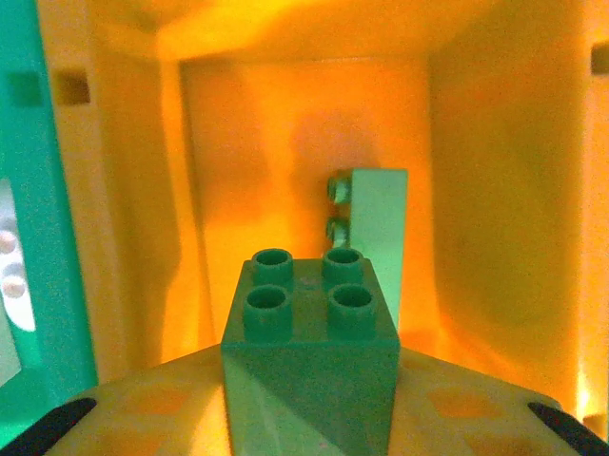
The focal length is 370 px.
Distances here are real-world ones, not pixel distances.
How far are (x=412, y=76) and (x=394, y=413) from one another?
0.127 m

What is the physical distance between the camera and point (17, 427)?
0.154 meters

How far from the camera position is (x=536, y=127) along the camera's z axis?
0.302ft

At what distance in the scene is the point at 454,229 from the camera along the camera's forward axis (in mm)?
140

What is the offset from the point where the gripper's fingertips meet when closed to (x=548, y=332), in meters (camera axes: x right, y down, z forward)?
(0.063, -0.007, 0.003)

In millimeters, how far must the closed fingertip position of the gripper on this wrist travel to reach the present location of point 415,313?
84

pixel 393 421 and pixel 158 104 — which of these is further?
pixel 158 104

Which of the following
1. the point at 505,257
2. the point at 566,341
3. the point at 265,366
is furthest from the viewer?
the point at 505,257

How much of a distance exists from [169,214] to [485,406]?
0.316 feet

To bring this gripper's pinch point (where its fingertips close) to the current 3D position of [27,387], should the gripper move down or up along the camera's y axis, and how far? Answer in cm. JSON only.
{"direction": "down", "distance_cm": 3.3}

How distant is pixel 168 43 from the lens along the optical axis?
0.117m

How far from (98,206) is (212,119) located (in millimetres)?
77

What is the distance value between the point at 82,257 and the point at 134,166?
0.026 metres

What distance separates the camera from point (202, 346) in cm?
13.8

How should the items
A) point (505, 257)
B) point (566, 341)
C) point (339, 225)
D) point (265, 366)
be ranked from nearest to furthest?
point (265, 366) → point (566, 341) → point (505, 257) → point (339, 225)

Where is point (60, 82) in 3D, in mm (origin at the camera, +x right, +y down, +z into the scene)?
(-51, -30, 76)

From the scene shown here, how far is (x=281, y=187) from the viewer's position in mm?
151

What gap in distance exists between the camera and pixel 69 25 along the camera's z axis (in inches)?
2.92

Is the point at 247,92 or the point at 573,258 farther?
the point at 247,92

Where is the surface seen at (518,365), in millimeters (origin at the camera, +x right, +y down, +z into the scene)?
(64, 41, 110)

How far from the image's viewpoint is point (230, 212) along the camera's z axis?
0.151m

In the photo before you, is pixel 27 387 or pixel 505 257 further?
pixel 27 387

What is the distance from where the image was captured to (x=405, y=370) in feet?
0.240

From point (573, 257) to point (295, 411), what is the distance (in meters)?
0.073

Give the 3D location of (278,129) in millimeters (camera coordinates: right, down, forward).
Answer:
(-10, -39, 148)

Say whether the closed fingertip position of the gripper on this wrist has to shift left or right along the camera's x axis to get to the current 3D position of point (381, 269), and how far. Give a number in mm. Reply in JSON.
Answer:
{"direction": "right", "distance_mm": 26}

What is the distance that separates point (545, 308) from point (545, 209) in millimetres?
26
